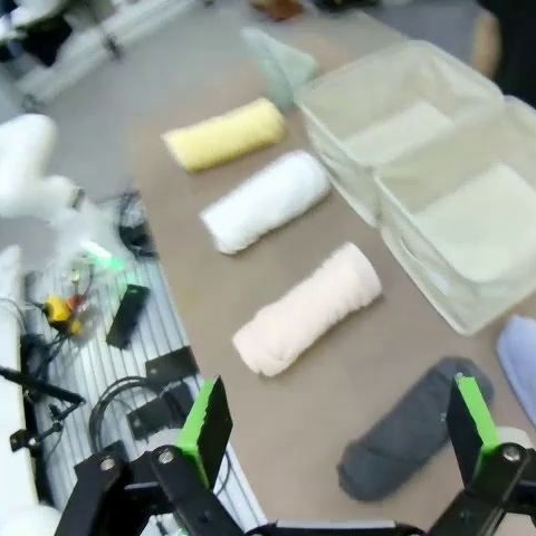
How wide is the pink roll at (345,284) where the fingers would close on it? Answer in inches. 2.8
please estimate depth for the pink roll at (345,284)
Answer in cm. 53.0
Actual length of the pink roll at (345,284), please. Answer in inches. 8.4
